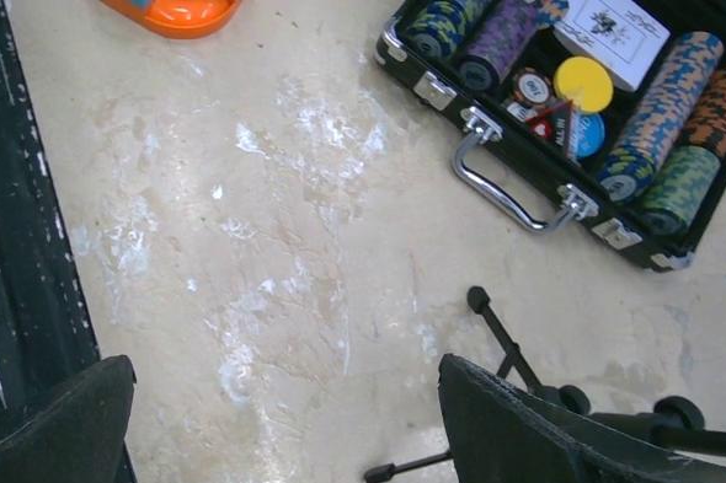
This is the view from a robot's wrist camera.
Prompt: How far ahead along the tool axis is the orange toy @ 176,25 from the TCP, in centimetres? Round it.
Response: I'd say 33 centimetres.

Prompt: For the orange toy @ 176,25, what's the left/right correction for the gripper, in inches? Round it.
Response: Close to 3 inches to the left.

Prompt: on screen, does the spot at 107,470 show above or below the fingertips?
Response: The spot at 107,470 appears below the fingertips in the image.

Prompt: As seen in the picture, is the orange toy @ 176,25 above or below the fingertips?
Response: In the picture, the orange toy @ 176,25 is above the fingertips.

